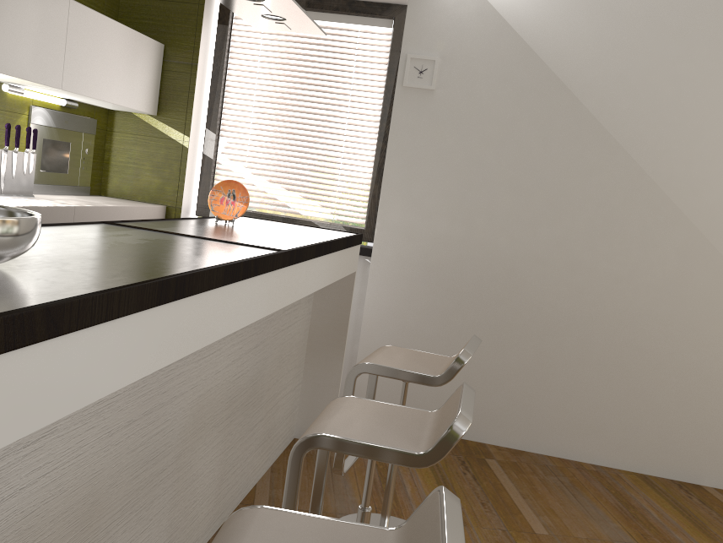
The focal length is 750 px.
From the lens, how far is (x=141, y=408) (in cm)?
199

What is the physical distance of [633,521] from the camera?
3.54 m

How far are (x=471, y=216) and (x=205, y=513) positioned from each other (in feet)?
7.59

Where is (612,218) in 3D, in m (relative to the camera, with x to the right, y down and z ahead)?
(1.38, -0.29, 4.15)

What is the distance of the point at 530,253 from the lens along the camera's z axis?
4237 millimetres

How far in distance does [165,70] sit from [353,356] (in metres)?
2.11

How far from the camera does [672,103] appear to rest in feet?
13.3

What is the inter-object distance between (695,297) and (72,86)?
3445 millimetres

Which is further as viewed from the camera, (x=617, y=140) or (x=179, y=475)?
(x=617, y=140)

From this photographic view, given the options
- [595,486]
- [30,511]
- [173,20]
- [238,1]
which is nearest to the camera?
[30,511]

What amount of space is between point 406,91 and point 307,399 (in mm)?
1811

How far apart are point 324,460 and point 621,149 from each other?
2.68m

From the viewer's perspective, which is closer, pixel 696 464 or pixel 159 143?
pixel 696 464

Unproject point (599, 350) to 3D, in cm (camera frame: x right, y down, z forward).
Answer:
(133, 45, 422)

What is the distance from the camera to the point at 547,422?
4306 mm

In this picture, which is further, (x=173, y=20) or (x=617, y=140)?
(x=173, y=20)

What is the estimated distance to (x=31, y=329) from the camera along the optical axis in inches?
41.8

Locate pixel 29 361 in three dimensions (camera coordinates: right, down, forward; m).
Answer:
(-0.48, 0.13, 1.08)

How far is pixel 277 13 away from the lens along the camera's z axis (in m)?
2.89

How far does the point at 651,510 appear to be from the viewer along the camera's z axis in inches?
146

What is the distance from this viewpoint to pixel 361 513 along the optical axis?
2.08 m

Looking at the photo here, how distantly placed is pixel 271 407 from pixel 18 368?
7.84 ft

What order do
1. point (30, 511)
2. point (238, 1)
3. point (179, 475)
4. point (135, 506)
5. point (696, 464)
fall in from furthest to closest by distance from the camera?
point (696, 464)
point (238, 1)
point (179, 475)
point (135, 506)
point (30, 511)
